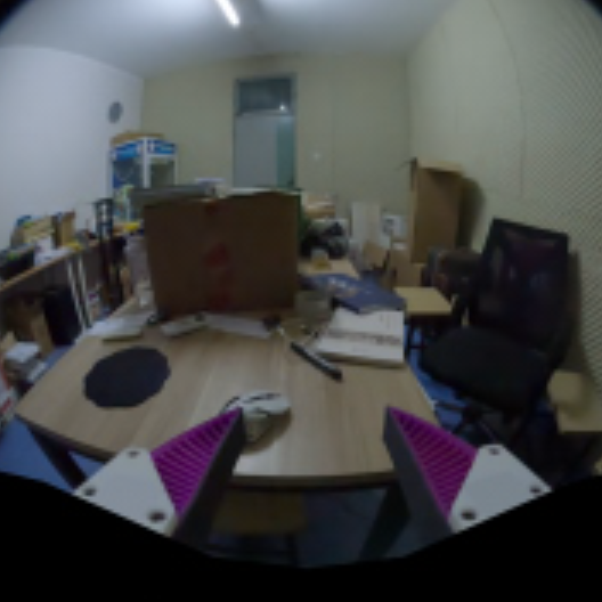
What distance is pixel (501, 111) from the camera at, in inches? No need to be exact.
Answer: Approximately 53 inches.
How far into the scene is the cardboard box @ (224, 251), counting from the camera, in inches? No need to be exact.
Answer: Maybe 30 inches.
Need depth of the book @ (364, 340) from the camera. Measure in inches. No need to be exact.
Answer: 24 inches from the camera.
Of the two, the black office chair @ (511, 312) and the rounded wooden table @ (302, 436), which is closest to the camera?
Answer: The rounded wooden table.
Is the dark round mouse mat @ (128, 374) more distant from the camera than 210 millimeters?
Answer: Yes
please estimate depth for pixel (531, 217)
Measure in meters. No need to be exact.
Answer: 1.30 meters, roughly.
